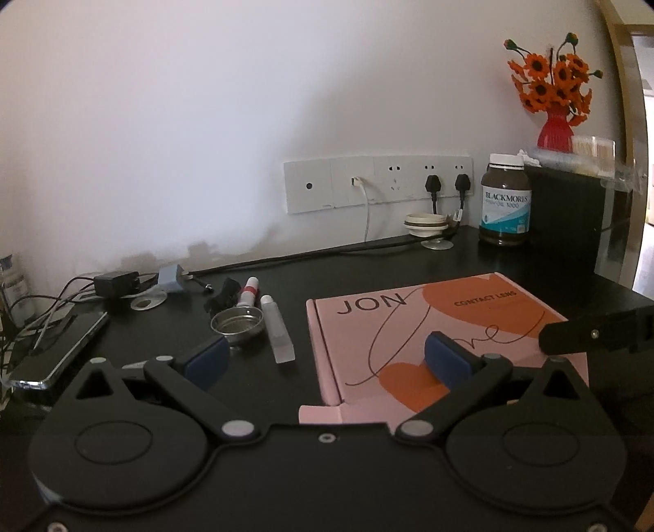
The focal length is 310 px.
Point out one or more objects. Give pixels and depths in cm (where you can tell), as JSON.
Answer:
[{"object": "dark bench", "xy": [408, 262], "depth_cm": 44.7}, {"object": "red-banded tube", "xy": [248, 291], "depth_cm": 34.5}, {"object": "wall sockets", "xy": [377, 184], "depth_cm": 54.4}, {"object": "small metal funnel", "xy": [237, 323], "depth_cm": 30.2}, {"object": "clear tube", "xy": [278, 332]}]

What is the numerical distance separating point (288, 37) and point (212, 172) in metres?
0.275

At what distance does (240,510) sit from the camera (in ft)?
0.121

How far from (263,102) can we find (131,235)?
311mm

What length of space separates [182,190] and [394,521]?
19.90 inches

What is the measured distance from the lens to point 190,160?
43.6 centimetres

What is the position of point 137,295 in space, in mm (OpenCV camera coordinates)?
(-272, 41, 377)

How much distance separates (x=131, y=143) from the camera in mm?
392

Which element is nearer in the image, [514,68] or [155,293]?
[155,293]

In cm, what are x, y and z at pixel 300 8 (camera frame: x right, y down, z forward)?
(-4.8, -46.3, 40.2)

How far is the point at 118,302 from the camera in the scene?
37.0cm

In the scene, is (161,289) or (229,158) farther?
(229,158)

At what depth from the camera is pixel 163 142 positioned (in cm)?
41.1

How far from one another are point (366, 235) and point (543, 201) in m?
0.354

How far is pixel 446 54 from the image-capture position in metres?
0.511

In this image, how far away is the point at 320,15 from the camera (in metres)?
0.416

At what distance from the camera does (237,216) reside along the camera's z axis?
487 millimetres

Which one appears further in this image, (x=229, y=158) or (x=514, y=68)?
(x=514, y=68)
